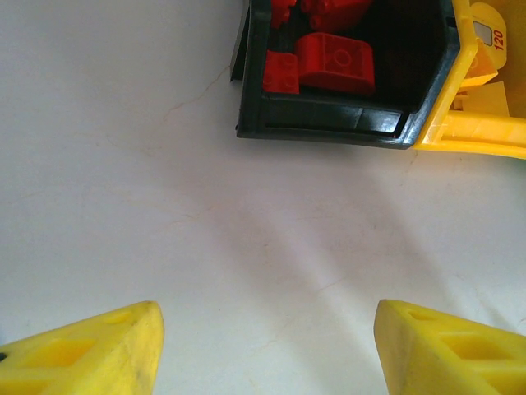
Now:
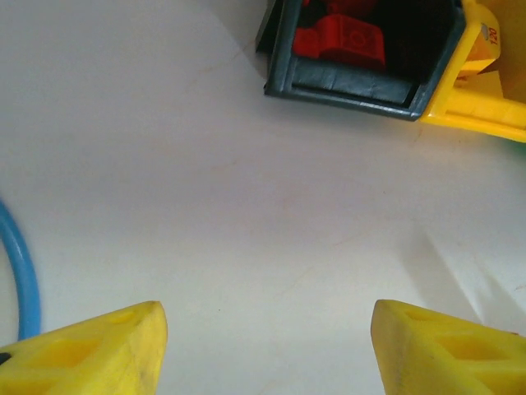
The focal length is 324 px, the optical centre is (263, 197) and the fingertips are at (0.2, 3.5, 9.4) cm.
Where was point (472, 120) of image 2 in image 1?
[473, 143]
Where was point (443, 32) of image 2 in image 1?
[435, 55]
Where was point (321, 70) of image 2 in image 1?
[298, 104]
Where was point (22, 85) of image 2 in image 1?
out of view
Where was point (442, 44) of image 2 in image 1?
[434, 69]
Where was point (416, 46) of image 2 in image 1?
[407, 66]
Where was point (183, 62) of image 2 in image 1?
[151, 101]
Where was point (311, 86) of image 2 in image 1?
[287, 124]
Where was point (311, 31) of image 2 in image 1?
[288, 55]
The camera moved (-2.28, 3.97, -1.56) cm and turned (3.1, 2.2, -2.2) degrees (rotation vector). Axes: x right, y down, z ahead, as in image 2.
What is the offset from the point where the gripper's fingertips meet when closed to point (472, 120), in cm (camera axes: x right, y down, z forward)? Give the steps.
Match in image 1: (473, 143)
Lens distortion: small
Without the rotation = (473, 143) rotated by (-3.1, -2.2, 2.2) degrees = (456, 170)
Disparity in y = 170 - 120 = 50 px
Pixels from centre = 170 - 197 = -27 px
Depth = (focal length * move down - pixels from centre * move ahead) / disparity = (324 * 3.97 - (-27) * (-1.56)) / 50 = (1286.28 - 42.12) / 50 = 1244.16 / 50 = 24.9 cm
Right of the camera ≈ 16.3 cm
Down from the camera ≈ -6.0 cm
From the fingertips = (right, down, depth) - fingertips = (16.3, -6.0, 24.9) - (0.2, 3.5, 9.4) = (16.1, -9.5, 15.5) cm
Between the fingers? no
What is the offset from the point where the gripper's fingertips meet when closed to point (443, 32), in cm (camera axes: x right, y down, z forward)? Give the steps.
Match in image 1: (435, 55)
Lens distortion: small
Without the rotation = (435, 55) rotated by (-3.1, -2.2, 2.2) degrees = (421, 84)
Disparity in y = 84 - 32 = 52 px
Pixels from centre = 84 - 197 = -113 px
Depth = (focal length * move down - pixels from centre * move ahead) / disparity = (324 * 3.97 - (-113) * (-1.56)) / 52 = (1286.28 - 176.28) / 52 = 1110 / 52 = 21.3 cm
Right of the camera ≈ 12.0 cm
Down from the camera ≈ -10.9 cm
From the fingertips = (right, down, depth) - fingertips = (12.0, -10.9, 21.3) - (0.2, 3.5, 9.4) = (11.8, -14.4, 11.9) cm
Between the fingers? no
